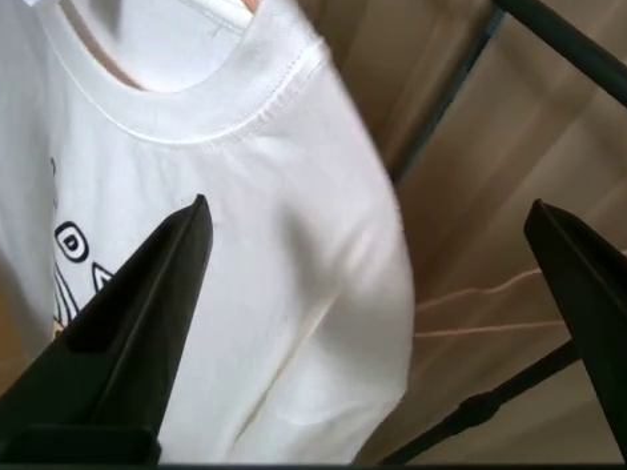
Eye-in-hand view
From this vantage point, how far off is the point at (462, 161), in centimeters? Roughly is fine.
70 cm
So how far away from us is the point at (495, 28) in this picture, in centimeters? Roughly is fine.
58 cm
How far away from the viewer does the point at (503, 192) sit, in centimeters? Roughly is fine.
66 cm
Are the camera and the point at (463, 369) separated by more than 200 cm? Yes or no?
No
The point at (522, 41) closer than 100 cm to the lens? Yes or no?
Yes
